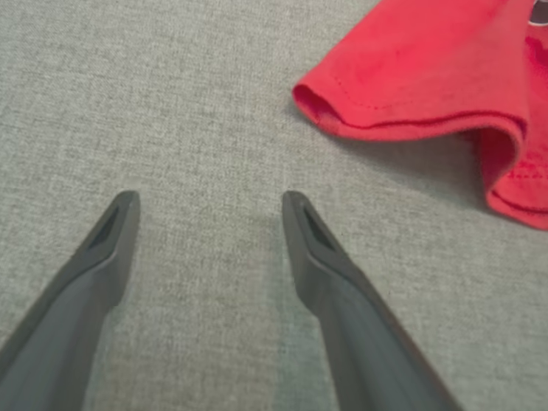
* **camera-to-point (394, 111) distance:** 126 millimeters
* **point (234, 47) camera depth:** 144 millimeters
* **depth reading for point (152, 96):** 121 millimeters
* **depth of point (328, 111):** 132 millimeters
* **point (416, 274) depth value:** 119 millimeters
